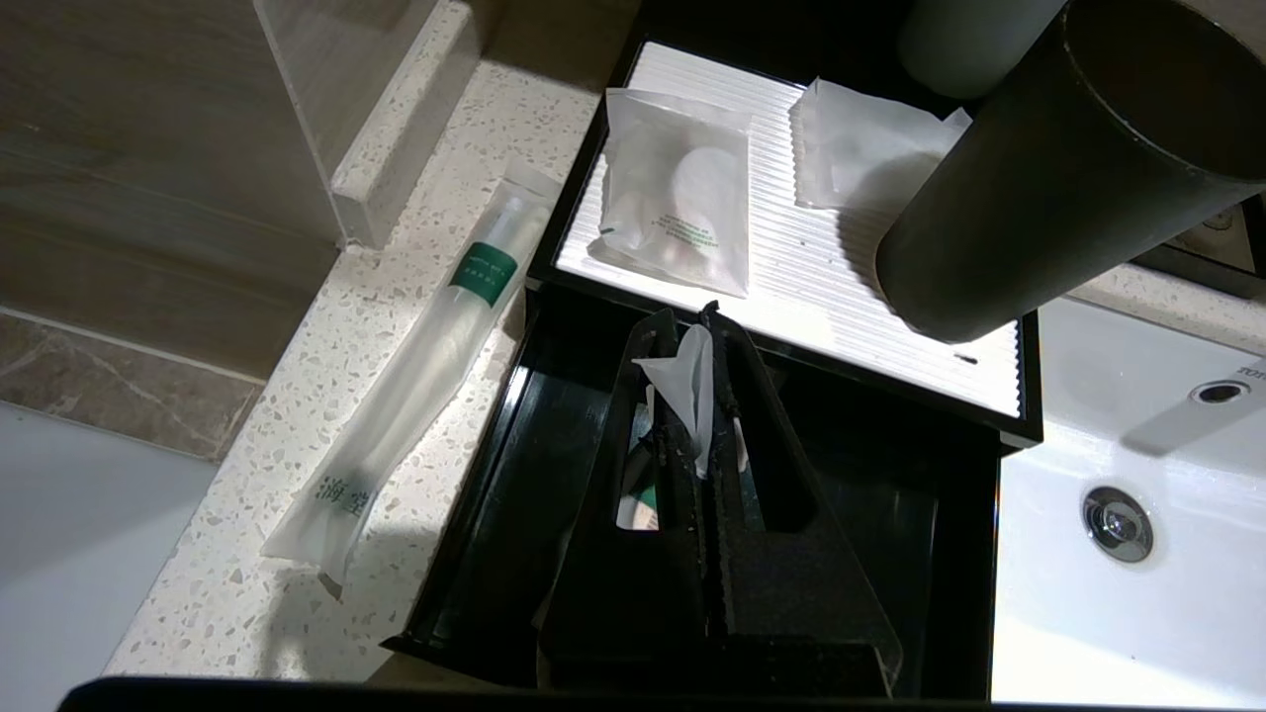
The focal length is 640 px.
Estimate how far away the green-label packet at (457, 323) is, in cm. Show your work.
True size: about 21.2 cm
Edge pixels: (305, 561), (550, 180)
Apparent size = sqrt((550 - 305)^2 + (561 - 180)^2) = 453 px
Depth = focal length * true size / apparent size = 640 * 21.2 / 453 = 30.0 cm
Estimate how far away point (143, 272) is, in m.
0.404
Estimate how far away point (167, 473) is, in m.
0.469
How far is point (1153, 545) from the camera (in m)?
0.493
